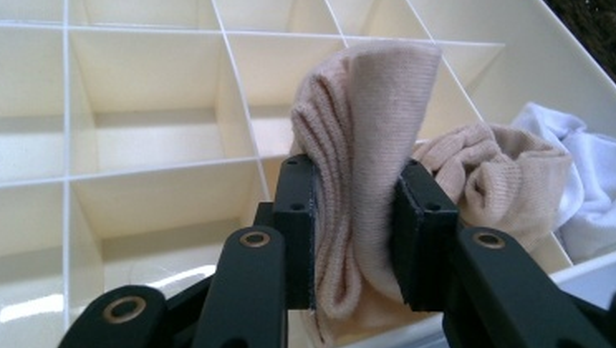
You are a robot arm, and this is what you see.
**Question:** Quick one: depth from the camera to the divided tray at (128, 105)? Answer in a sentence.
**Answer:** The depth is 169 millimetres.

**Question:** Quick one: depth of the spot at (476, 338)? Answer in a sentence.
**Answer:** The depth is 64 millimetres.

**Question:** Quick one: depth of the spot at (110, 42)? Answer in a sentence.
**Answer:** The depth is 139 millimetres.

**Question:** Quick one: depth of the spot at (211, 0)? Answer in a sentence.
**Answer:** The depth is 163 millimetres.

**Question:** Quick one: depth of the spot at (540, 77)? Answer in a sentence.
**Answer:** The depth is 200 millimetres.

